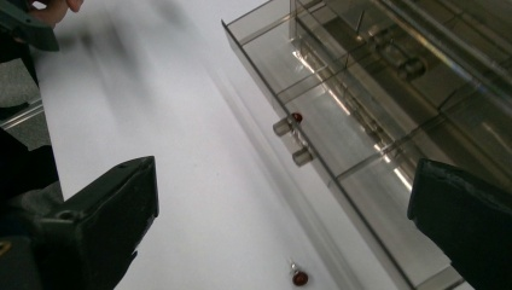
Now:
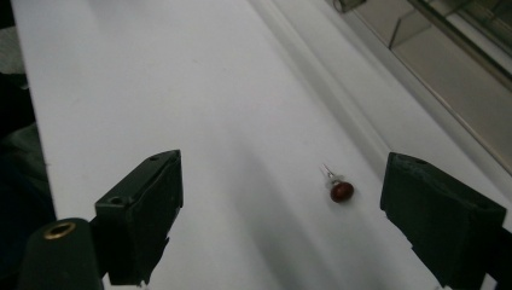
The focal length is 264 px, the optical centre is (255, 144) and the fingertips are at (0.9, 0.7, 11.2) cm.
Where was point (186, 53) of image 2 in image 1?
[189, 158]
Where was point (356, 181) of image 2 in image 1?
[310, 269]
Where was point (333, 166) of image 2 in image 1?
[295, 257]
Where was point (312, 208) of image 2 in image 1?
[280, 289]
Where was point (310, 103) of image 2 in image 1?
[280, 206]
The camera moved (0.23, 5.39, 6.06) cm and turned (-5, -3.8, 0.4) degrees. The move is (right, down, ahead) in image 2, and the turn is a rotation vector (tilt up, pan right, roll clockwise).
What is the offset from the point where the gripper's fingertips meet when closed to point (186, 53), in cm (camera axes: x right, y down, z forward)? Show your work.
In image 1: (189, 158)
Lens distortion: small
With the camera's turn undone = (189, 158) rotated by (5, 3.8, -0.4) degrees = (207, 135)
Parallax in y = 135 - 53 = 82 px
Pixels from centre = 135 - 144 = -9 px
Depth = (focal length · move down - pixels from centre · move ahead) / parallax = (264 · 5.39 - (-9) · 6.06) / 82 = (1422.96 - (-54.54)) / 82 = 1477.5 / 82 = 18.0 cm
Right of the camera = (x - centre x) · depth / focal length = (186 - 255) · 18.0 / 264 = -4.7 cm
Down from the camera = (y - centre y) · depth / focal length = (53 - 144) · 18.0 / 264 = -6.2 cm
From the fingertips = (right, down, depth) - fingertips = (-4.7, -6.2, 18.0) - (0.9, 0.7, 11.2) = (-5.6, -6.9, 6.8) cm
Between the fingers? no
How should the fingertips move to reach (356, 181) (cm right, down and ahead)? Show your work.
In image 1: (310, 269)
Lens distortion: small
With the camera's turn undone = (310, 269) rotated by (5, 3.8, -0.4) degrees = (327, 243)
Parallax in y = 243 - 181 = 62 px
Pixels from centre = 243 - 144 = 99 px
Depth = (focal length · move down - pixels from centre · move ahead) / parallax = (264 · 5.39 - 99 · 6.06) / 62 = (1422.96 - 599.94) / 62 = 823.02 / 62 = 13.3 cm
Right of the camera = (x - centre x) · depth / focal length = (356 - 255) · 13.3 / 264 = 5.1 cm
Down from the camera = (y - centre y) · depth / focal length = (181 - 144) · 13.3 / 264 = 1.9 cm
From the fingertips = (right, down, depth) - fingertips = (5.1, 1.9, 13.3) - (0.9, 0.7, 11.2) = (4.2, 1.2, 2.1) cm
Between the fingers? maybe
